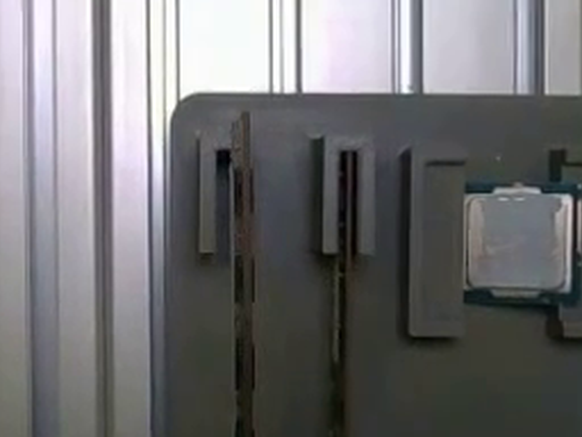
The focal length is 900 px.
Q: Report the depth value at the square silver processor at (519, 244).
A. 28.3 cm
B. 13.1 cm
A: A
Q: Depth to the point at (37, 46), please.
A. 28.0 cm
B. 17.5 cm
A: A
Q: Calculate the distance from the point at (580, 37) to the square silver processor at (519, 244).
A. 1.9 cm
B. 3.6 cm
C. 7.2 cm
A: C
